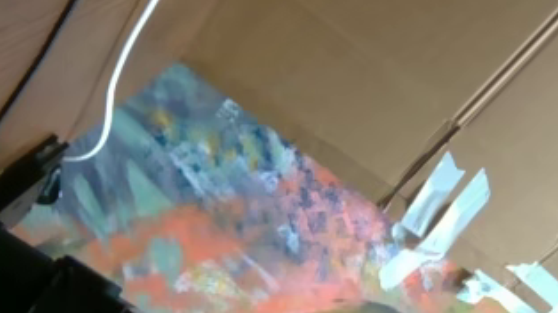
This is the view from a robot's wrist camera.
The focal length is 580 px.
Order the spot at (478,120) and the spot at (375,303) by distance to the camera: which is closest?
spot at (478,120)
Looking at this photo, what's the depth of the spot at (9,274)? Measure in centimetres. Leave out the unit.
50.2
Report the depth value at the spot at (208,166). Measure in centimetres. Leave out the unit.
114.0
Give the 3D distance separating the spot at (208,166) and the spot at (0,96). Measure in centimetres. Leave out the unit.
69.4
How far away from the viewer does the spot at (0,96) sit? Measure in centimetres. Leave out the unit.
45.2
So how far away from us is the spot at (215,187) in this picture? Measure in centimetres. Leave out the unit.
116.3
How far away from the viewer does the spot at (185,260) sit? Measure in centimetres. Leave out the unit.
129.0
